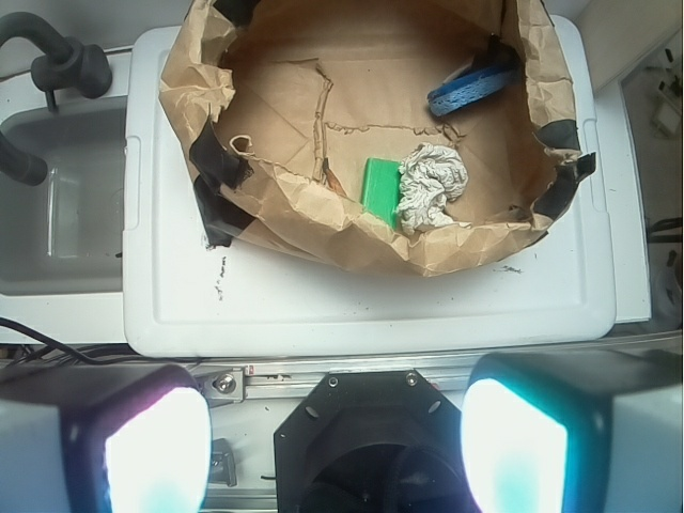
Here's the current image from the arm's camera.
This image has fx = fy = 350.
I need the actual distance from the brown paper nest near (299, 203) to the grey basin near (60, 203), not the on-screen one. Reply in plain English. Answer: Somewhere around 25.8 cm.
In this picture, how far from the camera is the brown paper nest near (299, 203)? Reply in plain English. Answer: 17.8 cm from the camera.
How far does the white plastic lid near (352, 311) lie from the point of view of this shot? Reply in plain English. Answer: Estimated at 28.6 cm.
